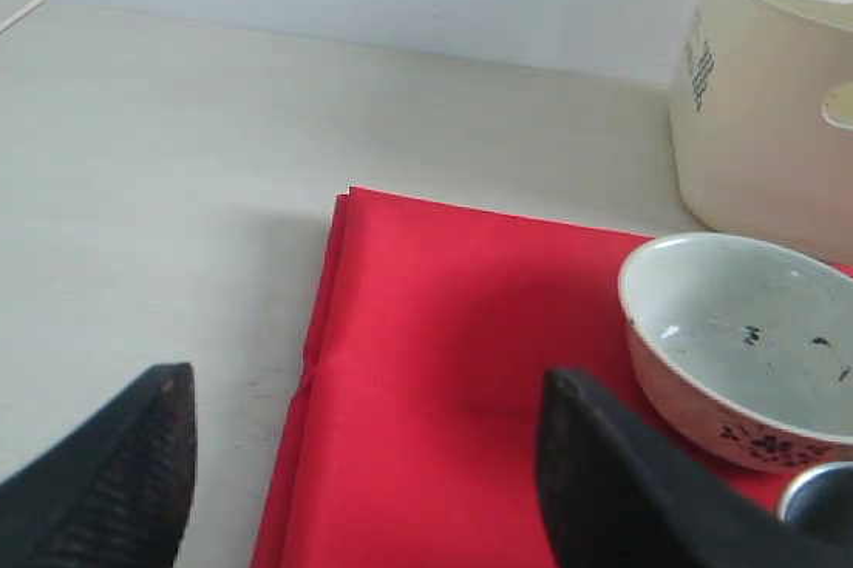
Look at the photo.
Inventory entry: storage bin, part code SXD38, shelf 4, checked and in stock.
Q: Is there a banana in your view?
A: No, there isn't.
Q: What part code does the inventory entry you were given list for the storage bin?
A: The part code listed is SXD38.
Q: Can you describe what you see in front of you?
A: I see a folded red cloth on a pale surface, with a flower-patterned bowl, part of a metallic-rimmed round object and a cream container at the right, and two dark gripper fingers in the foreground.
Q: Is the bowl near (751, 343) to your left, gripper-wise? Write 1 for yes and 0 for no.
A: 0
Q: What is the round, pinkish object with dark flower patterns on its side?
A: It is a bowl.
